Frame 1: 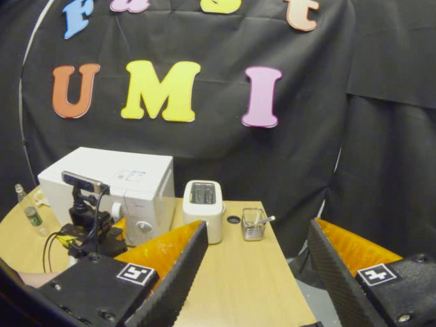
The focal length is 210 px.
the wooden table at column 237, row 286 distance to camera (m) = 0.496
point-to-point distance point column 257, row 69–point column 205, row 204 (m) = 0.688
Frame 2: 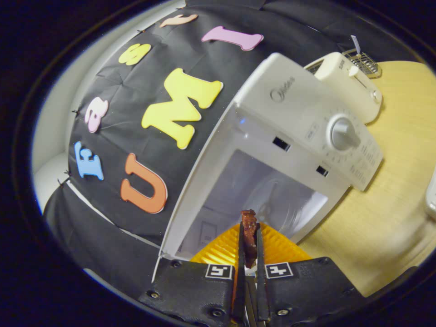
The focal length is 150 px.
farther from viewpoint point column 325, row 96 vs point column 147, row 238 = point column 147, row 238
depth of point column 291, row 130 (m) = 0.125
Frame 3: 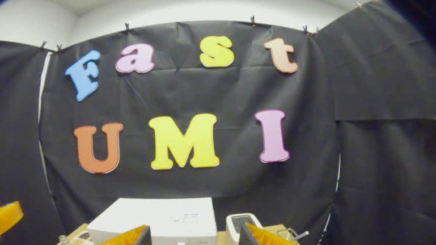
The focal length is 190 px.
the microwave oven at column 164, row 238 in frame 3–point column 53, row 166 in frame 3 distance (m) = 0.982
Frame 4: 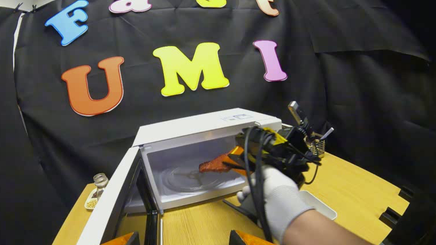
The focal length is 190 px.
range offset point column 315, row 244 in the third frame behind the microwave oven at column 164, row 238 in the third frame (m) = 0.539
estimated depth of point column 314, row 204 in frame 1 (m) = 1.120
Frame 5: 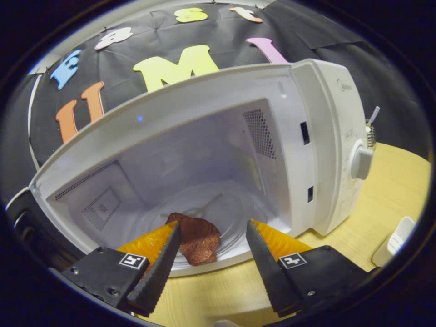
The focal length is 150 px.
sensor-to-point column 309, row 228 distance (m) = 0.194
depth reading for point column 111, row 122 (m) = 0.076
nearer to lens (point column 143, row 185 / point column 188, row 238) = point column 188, row 238
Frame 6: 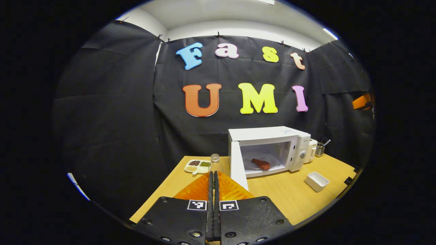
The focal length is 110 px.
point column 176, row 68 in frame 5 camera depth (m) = 0.487
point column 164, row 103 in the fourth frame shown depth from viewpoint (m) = 0.820
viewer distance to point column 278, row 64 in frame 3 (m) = 1.022
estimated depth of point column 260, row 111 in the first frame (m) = 0.892
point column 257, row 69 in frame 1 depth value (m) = 0.820
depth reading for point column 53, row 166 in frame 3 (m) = 0.769
